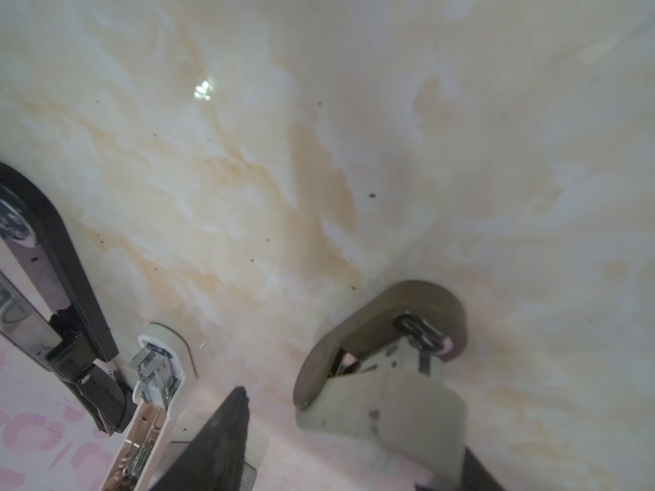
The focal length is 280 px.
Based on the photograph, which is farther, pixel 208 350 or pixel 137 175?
pixel 208 350

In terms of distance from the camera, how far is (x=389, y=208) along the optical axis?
70 mm

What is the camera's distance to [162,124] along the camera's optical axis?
0.076 m

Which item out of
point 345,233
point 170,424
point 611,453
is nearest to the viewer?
point 345,233

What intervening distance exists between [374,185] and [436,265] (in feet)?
0.089

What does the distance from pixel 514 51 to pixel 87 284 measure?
20.2 cm

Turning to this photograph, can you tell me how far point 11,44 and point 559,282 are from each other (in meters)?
0.156

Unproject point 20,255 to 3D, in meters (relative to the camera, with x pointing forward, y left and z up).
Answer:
(0.129, 0.145, -0.005)

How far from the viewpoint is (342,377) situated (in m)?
0.084

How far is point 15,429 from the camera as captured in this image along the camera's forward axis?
1.410ft

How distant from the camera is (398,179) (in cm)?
6.5

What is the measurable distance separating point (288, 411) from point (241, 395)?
0.102 m

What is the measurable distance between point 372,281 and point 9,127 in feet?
0.445

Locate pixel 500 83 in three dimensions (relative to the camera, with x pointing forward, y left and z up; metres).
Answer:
(0.049, -0.031, 0.027)

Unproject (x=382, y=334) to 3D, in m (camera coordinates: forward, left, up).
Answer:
(0.084, -0.017, -0.025)

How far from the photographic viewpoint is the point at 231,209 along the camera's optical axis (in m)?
0.087

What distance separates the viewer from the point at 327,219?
77 mm

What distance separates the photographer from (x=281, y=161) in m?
0.071

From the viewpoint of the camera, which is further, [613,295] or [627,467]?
[627,467]

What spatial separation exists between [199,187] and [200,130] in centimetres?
1.8

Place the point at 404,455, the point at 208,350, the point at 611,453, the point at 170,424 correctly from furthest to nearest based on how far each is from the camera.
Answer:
the point at 170,424 → the point at 208,350 → the point at 611,453 → the point at 404,455

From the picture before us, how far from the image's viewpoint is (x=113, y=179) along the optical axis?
0.313ft

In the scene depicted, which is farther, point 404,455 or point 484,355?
point 484,355
